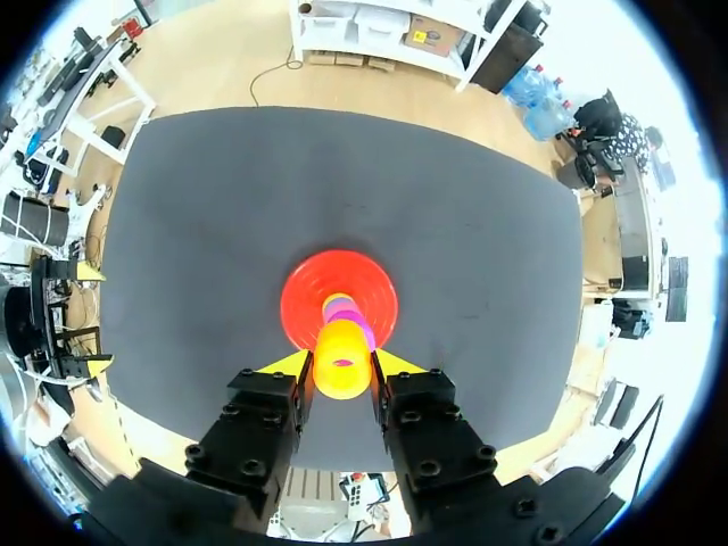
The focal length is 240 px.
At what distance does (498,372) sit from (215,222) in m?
0.582

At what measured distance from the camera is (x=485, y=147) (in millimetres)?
395

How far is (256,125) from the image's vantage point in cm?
36.0

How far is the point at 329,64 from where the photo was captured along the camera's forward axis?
3.708 feet

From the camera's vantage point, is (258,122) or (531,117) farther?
(531,117)

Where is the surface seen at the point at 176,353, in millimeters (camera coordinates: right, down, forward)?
(-308, 156, 325)

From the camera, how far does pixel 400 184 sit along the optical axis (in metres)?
0.373

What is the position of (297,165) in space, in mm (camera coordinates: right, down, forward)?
(-86, -163, 362)

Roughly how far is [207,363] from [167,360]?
0.095 meters

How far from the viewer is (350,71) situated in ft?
3.719

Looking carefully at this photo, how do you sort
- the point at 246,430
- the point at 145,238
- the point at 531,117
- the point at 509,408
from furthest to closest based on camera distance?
the point at 531,117, the point at 509,408, the point at 145,238, the point at 246,430

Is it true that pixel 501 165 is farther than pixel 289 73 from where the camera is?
No

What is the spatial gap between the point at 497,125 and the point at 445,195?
136.7 cm

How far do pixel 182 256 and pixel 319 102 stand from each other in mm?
1179

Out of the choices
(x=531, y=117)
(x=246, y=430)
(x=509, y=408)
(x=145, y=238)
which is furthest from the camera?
(x=531, y=117)

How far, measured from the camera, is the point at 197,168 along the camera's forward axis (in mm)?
346

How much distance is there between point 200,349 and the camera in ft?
1.085

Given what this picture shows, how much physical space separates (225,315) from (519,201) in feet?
1.923

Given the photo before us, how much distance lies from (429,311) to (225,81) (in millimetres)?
1788

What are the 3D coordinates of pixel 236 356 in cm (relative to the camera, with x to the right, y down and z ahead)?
(-18.3, 14.6, 33.6)

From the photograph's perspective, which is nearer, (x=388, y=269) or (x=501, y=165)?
(x=388, y=269)

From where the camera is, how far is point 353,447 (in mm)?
342

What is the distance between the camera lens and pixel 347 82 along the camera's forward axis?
3.694ft
